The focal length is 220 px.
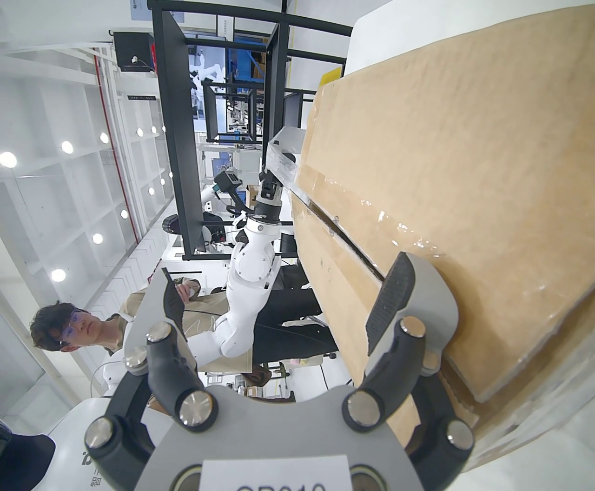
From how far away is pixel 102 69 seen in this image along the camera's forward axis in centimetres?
364.8

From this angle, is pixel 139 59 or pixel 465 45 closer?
pixel 465 45

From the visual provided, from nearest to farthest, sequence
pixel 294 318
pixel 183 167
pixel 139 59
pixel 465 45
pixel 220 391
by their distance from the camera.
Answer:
pixel 220 391, pixel 465 45, pixel 183 167, pixel 294 318, pixel 139 59

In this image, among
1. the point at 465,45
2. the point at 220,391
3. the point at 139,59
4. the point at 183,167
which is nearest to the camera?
the point at 220,391

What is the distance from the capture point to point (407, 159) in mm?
113

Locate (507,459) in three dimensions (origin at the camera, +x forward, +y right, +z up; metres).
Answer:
(0.202, 0.220, -0.217)

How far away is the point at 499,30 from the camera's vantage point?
72 millimetres

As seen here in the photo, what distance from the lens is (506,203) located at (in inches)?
2.63

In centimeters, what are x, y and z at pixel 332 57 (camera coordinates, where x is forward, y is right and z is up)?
(92.2, 17.1, 81.3)

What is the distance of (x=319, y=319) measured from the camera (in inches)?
43.29

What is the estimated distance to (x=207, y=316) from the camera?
0.85 meters

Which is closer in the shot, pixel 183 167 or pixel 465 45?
pixel 465 45

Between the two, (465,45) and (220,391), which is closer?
(220,391)

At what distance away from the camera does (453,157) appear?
0.09 metres

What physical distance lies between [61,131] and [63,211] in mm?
1306

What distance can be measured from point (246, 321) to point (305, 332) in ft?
1.60

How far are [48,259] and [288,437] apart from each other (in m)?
4.81

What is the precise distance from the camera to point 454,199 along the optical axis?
86mm

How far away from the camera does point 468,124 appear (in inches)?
3.21

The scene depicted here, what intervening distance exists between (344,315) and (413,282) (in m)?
0.12

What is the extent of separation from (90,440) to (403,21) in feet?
1.79

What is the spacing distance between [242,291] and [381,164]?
0.44 meters

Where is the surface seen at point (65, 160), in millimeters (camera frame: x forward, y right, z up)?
(3392, -3689, 1400)
